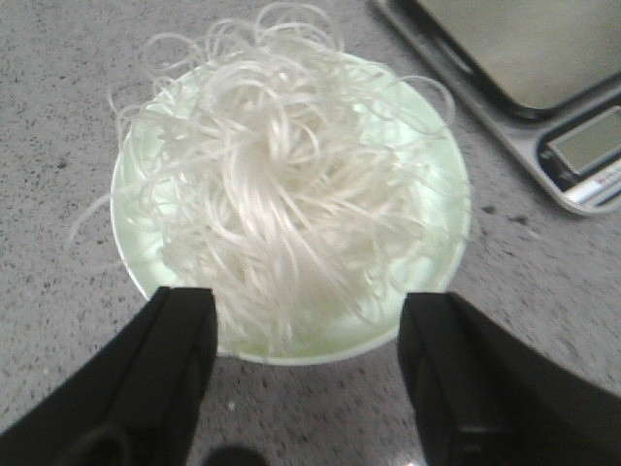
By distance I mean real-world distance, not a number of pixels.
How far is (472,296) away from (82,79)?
0.863ft

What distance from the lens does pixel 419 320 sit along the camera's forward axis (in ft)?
0.330

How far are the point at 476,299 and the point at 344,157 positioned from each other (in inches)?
4.26

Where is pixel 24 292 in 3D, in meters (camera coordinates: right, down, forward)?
(-0.141, 0.040, 0.236)

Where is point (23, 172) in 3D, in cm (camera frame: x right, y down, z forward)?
(-16.0, -2.2, 26.8)

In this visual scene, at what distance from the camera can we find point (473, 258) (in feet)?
0.825

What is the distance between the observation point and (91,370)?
81 millimetres

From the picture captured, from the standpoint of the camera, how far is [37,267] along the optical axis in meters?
0.242

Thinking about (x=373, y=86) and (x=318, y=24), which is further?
(x=318, y=24)

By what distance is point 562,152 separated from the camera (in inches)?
10.12

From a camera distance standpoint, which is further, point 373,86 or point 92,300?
point 373,86

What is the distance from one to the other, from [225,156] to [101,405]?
0.444ft

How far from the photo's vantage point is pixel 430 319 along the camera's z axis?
0.101 metres

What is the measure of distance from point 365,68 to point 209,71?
92 millimetres

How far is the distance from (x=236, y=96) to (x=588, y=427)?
0.169 meters

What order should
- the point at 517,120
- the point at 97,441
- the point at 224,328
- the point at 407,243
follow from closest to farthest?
1. the point at 97,441
2. the point at 224,328
3. the point at 407,243
4. the point at 517,120

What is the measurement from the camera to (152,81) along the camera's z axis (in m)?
0.300

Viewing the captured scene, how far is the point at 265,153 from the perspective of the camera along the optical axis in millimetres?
191

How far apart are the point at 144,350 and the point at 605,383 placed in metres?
0.224

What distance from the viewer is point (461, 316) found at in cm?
10.0

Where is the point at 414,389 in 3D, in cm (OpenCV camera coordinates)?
(2.1, 3.6, 9.8)

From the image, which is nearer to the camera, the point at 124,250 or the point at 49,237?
the point at 124,250

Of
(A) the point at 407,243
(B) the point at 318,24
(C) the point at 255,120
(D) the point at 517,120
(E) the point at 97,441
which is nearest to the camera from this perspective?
(E) the point at 97,441
